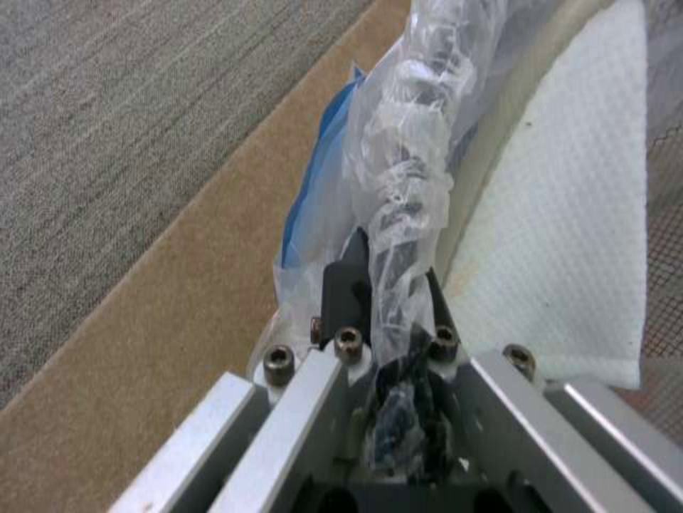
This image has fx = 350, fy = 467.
Input: The spot at pixel (186, 93): how much farther than the spot at pixel (104, 246), in millimetres?
Output: Measured from the camera, the spot at pixel (186, 93) sits behind the spot at pixel (104, 246) by 104 millimetres.
Input: Compute the depth of the spot at pixel (522, 224) in camera coordinates. Answer in millimetres.
Output: From the lens, the spot at pixel (522, 224) is about 147 millimetres away.
Input: Quick one: depth of the spot at pixel (119, 253), in millimetres?
Output: By my estimate, the spot at pixel (119, 253) is 421 millimetres from the camera.
Input: which is deeper the spot at pixel (92, 170) or the spot at pixel (352, 53)
Output: As for the spot at pixel (92, 170) and the spot at pixel (352, 53), the farther away is the spot at pixel (352, 53).
